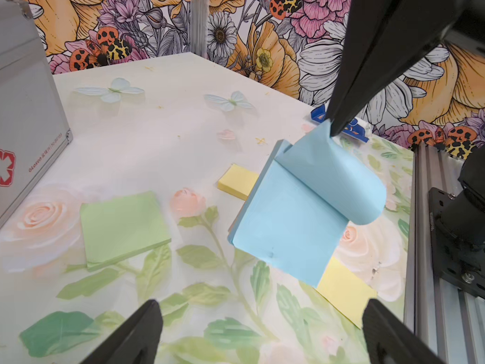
The side-to-side move that centers the gripper on the blue page at 287,228 is 0.017 m right.
From the end effector fingertips to the yellow square at 238,181 it is 0.262 m.
The distance from the fingertips to the green square at 123,225 is 0.232 m.
Along the tool axis, the blue page at 287,228 sits beyond the tool tip by 0.081 m.
